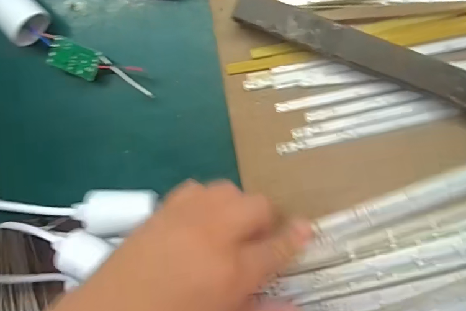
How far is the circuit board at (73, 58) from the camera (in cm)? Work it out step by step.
Opposite edges: (48, 47), (99, 70)
True size: about 3.8 cm
Apparent size = sqrt((99 - 48)^2 + (70 - 47)^2) = 56 px
Focal length: about 370 px
Distance from the camera = focal length * true size / apparent size = 370 * 3.8 / 56 = 25.1 cm
